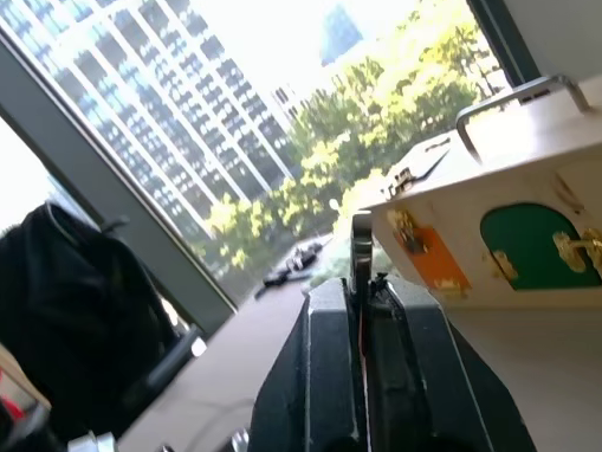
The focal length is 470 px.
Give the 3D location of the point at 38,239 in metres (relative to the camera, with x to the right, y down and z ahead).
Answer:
(-0.481, 0.026, 0.870)

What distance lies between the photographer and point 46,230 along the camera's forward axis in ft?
2.86

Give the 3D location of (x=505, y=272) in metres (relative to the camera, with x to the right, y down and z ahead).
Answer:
(0.156, 0.036, 0.352)

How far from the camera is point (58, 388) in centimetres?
86.7

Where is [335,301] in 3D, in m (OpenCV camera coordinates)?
(0.006, 0.013, 0.080)

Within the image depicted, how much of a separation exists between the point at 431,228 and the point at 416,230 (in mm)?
14

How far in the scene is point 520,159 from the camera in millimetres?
288

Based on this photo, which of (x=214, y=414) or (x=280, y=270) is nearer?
(x=214, y=414)

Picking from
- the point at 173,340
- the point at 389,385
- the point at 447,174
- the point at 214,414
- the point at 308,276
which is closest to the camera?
the point at 389,385

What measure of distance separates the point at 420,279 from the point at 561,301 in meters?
0.12

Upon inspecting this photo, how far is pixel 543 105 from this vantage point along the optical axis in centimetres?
33.0

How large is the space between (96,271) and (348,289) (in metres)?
0.89

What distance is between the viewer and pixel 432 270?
1.334 ft

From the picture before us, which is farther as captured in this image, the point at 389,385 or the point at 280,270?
the point at 280,270

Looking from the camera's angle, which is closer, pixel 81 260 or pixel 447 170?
pixel 447 170

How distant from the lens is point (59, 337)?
34.05 inches

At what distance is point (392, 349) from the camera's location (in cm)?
7.1

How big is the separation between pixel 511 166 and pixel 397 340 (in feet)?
0.83

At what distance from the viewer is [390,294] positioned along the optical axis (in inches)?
3.23

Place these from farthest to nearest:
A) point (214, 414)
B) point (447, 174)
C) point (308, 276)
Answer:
point (308, 276), point (214, 414), point (447, 174)

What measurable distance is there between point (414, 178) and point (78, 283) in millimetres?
711

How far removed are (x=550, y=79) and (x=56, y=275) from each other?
84.5cm

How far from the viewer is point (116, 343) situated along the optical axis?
0.90 m
